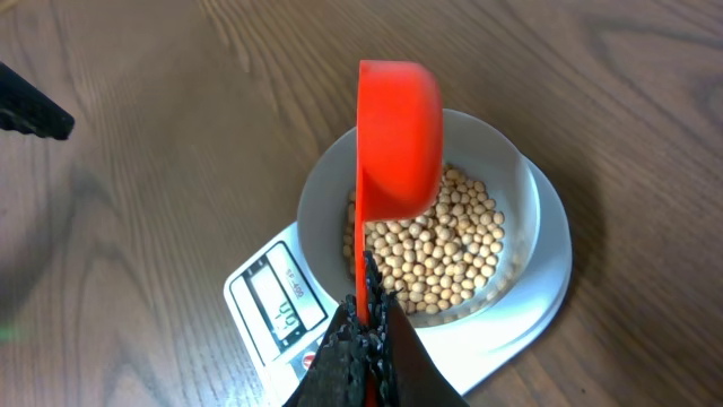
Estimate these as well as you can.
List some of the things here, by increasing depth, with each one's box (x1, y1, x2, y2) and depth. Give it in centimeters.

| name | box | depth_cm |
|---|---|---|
| gray bowl | [297, 110, 540, 328] | 20.0 |
| white kitchen scale | [224, 162, 572, 405] | 24.8 |

